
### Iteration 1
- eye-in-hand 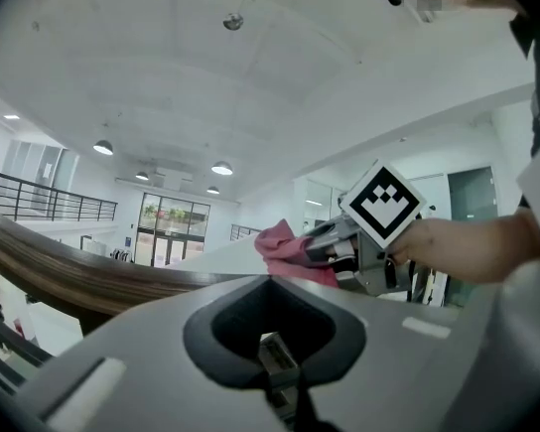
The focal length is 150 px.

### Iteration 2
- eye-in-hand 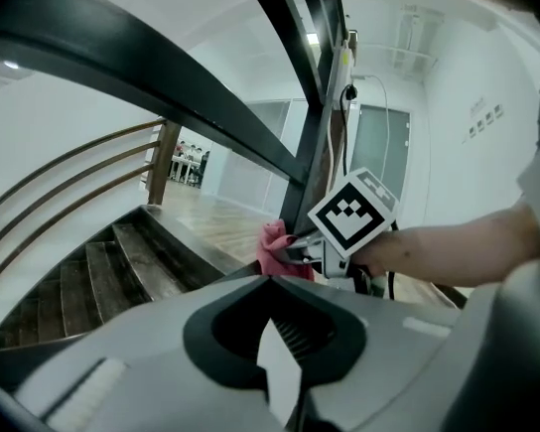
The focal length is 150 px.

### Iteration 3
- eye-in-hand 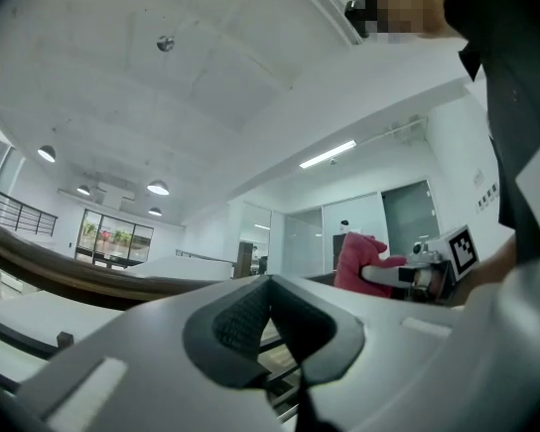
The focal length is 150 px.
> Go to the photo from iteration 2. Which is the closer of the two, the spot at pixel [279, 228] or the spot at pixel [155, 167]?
The spot at pixel [279, 228].
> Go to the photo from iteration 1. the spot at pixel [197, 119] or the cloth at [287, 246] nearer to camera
The cloth at [287, 246].
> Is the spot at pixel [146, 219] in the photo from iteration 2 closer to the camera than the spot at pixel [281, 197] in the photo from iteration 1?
Yes.
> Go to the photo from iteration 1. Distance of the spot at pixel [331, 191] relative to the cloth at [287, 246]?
Approx. 3.71m.
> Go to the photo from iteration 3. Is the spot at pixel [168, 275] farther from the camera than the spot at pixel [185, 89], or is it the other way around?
The spot at pixel [185, 89].
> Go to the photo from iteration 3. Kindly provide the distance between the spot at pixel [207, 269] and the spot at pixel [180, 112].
Approx. 2.68m.
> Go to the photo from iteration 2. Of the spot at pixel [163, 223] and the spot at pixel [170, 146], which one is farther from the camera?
The spot at pixel [170, 146].
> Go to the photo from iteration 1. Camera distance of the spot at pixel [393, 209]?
Approx. 0.13m.
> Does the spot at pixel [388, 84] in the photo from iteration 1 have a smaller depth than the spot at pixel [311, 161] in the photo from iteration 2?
No.
